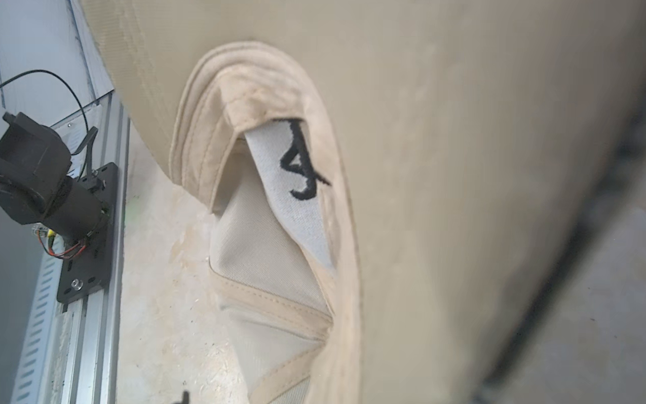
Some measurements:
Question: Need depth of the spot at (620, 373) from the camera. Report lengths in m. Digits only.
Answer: 0.230

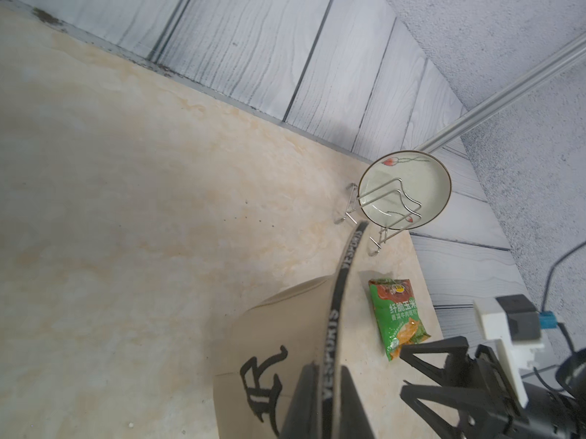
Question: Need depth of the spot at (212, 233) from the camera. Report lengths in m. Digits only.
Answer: 0.330

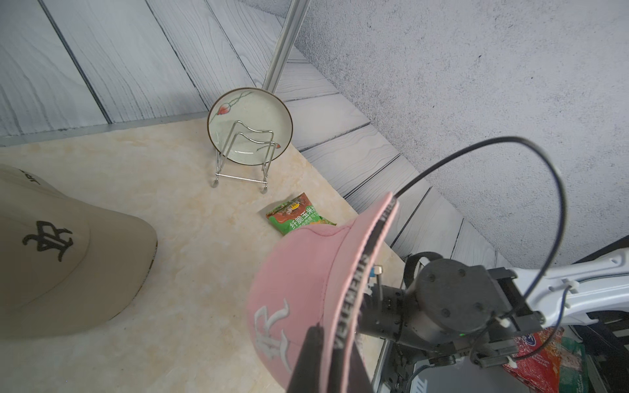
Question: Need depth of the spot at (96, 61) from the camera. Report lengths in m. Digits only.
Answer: 0.364

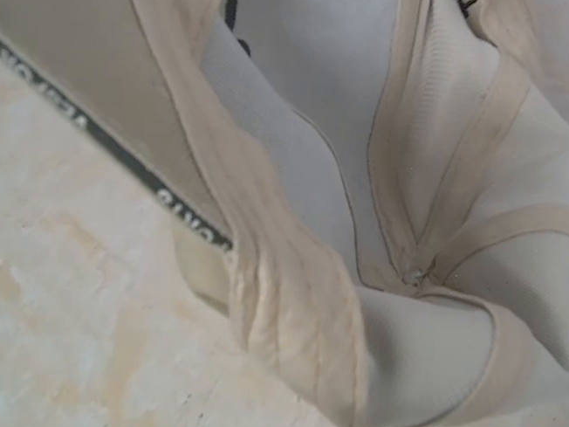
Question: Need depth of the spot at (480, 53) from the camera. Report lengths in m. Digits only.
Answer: 0.214

